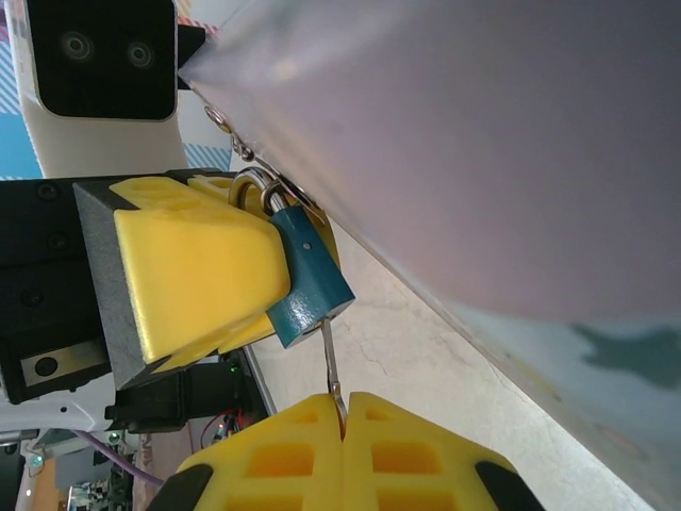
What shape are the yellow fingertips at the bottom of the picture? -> They are wedge-like, tapering toward a point where they meet, with rounded rectangular hollows in them.
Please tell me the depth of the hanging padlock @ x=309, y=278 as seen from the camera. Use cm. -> 8.6
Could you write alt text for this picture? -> Two yellow robot grippers work on a blue padlock, one holding its body and the other pinching a key in it.
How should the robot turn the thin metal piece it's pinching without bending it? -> Keep it lined up straight with the slot it sits in and twist gently, without pushing sideways.
